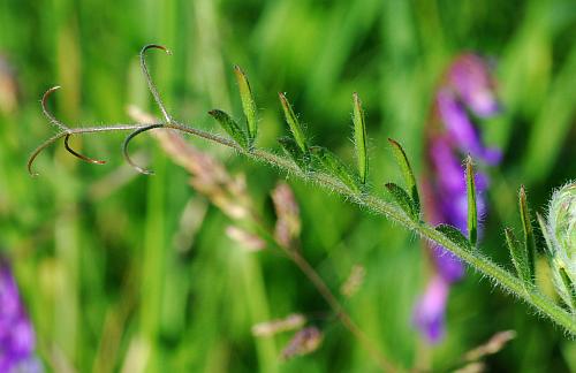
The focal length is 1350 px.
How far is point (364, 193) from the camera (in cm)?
16.8
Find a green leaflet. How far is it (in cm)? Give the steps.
Location: (527, 231)
Edges: (522, 185), (533, 282)
Size in pixels = √((533 - 522)² + (282 - 185)²) = 98 px
Actual size ≈ 1.2 cm
Distance from the camera = focal length · actual size / size in pixels = 1350 · 1.2 / 98 = 16.5 cm
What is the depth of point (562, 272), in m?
0.17
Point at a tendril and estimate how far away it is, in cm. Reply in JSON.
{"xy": [150, 78], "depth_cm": 16.9}
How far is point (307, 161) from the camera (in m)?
0.17
